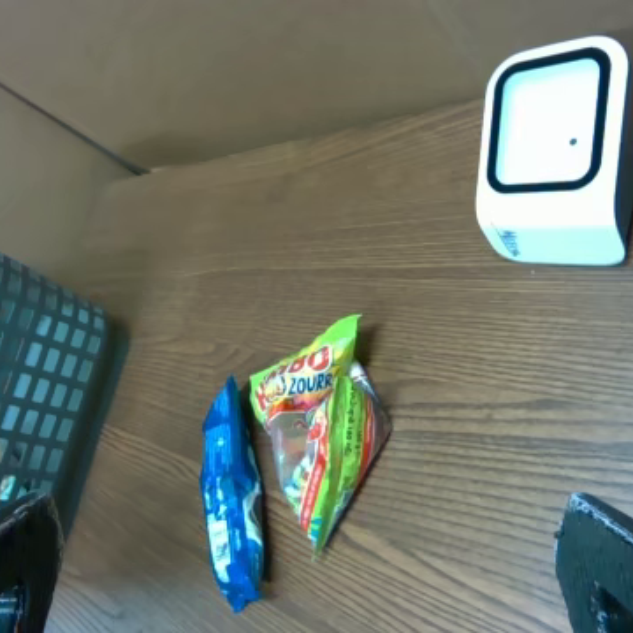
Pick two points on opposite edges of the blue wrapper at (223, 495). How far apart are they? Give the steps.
True span ≈ 4.9 cm
Edge pixels: (204, 498), (261, 490)
Span in the image = √((261 − 204)² + (498 − 490)²) = 58 px
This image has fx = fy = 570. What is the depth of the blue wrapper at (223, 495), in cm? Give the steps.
Distance from the camera = focal length × true span / span in the image = 570 × 4.9 / 58 = 48.2 cm
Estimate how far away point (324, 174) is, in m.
0.60
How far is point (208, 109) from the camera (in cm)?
69.4
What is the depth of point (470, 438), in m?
0.39
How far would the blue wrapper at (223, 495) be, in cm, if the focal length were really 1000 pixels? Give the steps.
Distance from the camera = focal length × true span / span in the image = 1000 × 4.9 / 58 = 84.5 cm
